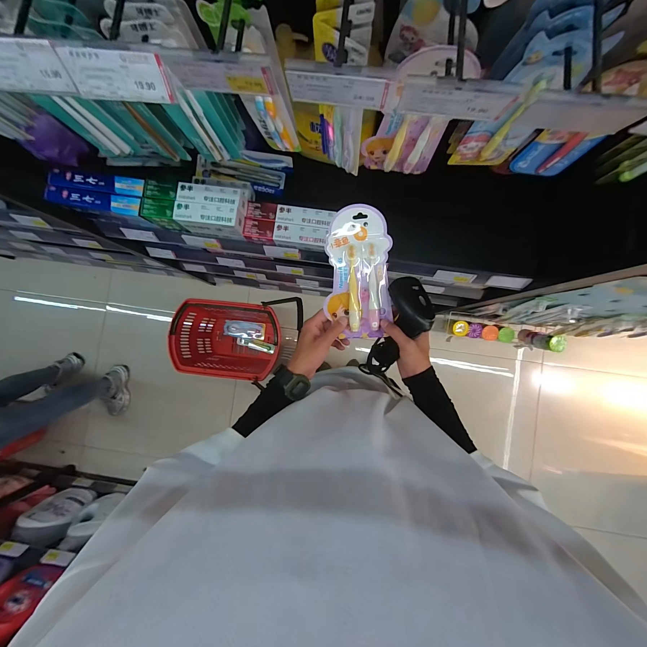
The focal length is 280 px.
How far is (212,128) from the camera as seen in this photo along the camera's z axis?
42.6 centimetres

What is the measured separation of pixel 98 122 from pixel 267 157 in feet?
1.160

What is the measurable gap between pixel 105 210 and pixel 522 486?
97.1 centimetres

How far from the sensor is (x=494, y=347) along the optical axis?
133.2cm

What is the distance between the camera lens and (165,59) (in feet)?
0.851

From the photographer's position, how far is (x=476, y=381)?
1.339 m

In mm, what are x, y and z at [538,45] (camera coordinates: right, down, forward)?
(216, -280, 279)

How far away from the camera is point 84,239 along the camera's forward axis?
98.6cm

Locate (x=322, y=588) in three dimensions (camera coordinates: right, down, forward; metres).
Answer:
(-0.001, 0.162, 0.170)

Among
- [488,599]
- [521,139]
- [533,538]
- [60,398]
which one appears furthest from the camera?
[60,398]

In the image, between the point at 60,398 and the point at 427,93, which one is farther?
the point at 60,398

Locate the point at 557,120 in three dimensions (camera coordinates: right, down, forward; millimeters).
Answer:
(309, -269, 367)

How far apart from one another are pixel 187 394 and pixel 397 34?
1.782m

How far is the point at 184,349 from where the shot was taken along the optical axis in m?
1.245

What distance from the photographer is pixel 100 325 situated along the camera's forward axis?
1.510 metres

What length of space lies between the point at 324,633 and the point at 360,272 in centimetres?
40.6

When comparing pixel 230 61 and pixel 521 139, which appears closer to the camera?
pixel 230 61

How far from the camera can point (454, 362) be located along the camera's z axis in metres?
1.411

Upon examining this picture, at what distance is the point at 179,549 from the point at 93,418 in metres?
1.667

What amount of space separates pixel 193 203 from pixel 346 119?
42.8 cm

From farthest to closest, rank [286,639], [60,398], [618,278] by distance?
[60,398], [618,278], [286,639]

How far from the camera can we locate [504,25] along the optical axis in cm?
36.4
